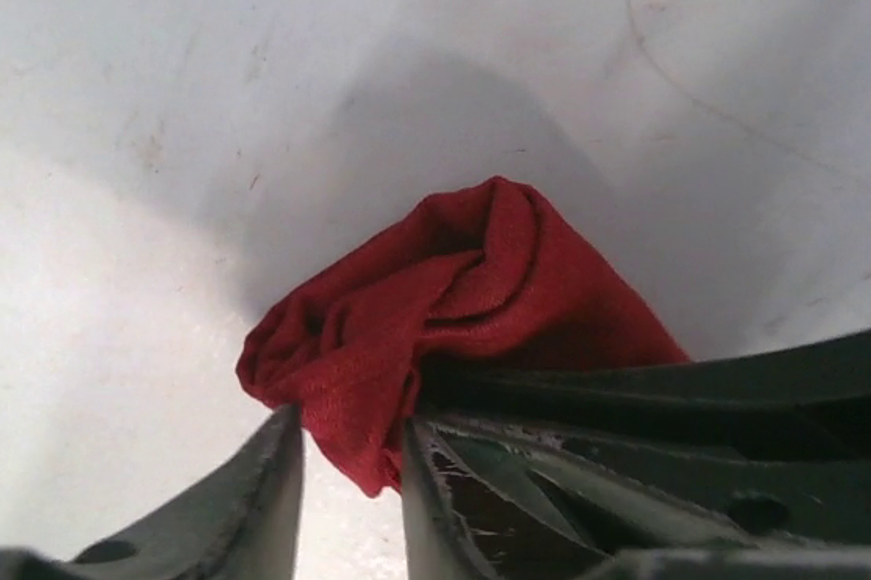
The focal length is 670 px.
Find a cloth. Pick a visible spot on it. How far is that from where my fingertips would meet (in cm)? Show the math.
Where the fingertips would meet: at (347, 432), depth ≈ 14.9 cm
Cloth: at (477, 285), depth ≈ 14.4 cm
Ahead = object depth − fingertip depth = 14.4 − 14.9 = -0.5 cm
Right of the fingertips ≈ 2.8 cm
Down from the fingertips ≈ -3.2 cm
Total distance = √(ahead² + right² + down²) = √((-0.5)² + 2.8² + (-3.2)²) = 4.3 cm
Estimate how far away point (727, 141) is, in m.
0.155
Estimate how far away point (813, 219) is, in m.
0.170
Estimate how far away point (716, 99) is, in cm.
14.9
